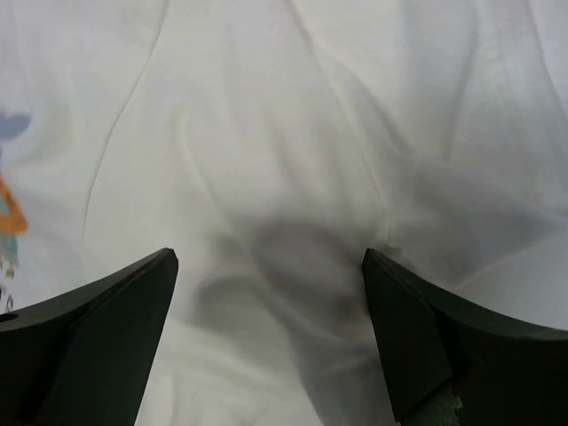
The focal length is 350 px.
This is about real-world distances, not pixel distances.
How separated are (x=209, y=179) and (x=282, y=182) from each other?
0.039 metres

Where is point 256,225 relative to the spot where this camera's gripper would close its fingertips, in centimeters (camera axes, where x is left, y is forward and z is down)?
(0.7, 1.9, -1.3)

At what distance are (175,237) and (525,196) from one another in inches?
6.36

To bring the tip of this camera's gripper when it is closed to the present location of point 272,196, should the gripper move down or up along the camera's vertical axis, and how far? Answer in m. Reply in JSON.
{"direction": "up", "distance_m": 0.027}

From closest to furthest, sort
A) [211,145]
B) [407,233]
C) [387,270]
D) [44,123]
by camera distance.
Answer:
[387,270], [407,233], [211,145], [44,123]

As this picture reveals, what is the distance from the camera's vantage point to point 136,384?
0.109m

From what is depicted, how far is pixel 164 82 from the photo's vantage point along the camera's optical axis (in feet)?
0.553

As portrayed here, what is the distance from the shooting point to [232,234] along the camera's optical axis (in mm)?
174

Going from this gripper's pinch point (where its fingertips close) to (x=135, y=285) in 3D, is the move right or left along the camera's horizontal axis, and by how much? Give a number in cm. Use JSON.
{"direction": "left", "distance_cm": 4.0}

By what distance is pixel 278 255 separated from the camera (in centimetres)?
16.8

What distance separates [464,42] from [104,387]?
157 mm

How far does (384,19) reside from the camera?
128 mm

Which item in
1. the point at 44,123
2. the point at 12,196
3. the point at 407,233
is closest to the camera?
the point at 407,233

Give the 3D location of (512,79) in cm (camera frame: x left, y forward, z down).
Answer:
(-7.9, 11.9, -4.8)

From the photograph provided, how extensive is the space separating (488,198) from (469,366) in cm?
8.6

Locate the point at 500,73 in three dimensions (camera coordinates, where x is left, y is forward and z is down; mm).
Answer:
(-75, 120, -51)

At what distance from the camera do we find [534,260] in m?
0.131

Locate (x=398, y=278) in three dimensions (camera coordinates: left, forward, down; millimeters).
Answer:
(-36, 107, 19)

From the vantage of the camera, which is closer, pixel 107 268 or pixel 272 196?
pixel 272 196

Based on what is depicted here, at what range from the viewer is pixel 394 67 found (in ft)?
0.430

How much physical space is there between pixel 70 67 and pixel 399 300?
0.203 metres

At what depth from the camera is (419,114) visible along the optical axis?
0.132 m

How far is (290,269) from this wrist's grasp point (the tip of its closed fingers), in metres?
0.022

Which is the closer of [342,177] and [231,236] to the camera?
[342,177]

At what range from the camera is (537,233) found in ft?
0.421

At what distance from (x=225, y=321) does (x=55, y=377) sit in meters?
0.122
